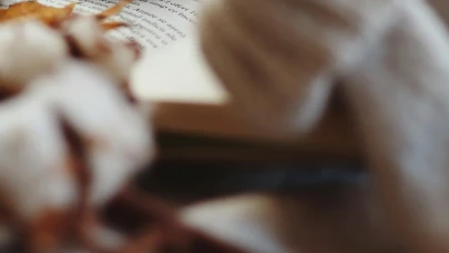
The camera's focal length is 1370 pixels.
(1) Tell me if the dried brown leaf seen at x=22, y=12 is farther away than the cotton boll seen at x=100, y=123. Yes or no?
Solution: Yes
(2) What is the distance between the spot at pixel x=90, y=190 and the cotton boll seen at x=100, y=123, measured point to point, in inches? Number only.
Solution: 0.7
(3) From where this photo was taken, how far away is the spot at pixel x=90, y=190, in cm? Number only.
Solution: 34.3
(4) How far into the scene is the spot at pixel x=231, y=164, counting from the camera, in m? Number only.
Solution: 0.397
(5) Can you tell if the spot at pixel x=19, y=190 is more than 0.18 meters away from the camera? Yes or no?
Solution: Yes
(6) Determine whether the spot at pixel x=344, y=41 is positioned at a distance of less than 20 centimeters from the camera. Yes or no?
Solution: No
